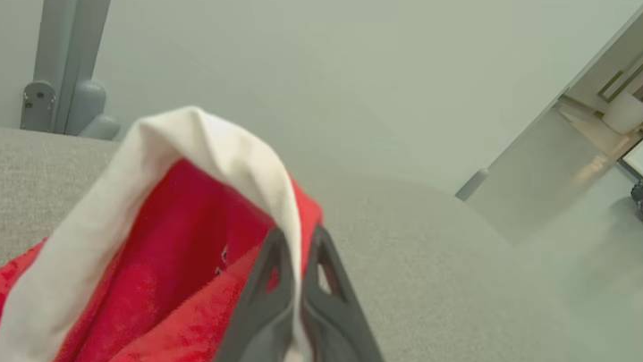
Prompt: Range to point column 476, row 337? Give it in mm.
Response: roughly 340 millimetres

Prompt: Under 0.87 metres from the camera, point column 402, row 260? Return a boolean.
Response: true

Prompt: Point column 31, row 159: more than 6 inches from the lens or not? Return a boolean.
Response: true

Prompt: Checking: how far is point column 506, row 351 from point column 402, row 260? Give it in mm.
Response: roughly 106 millimetres

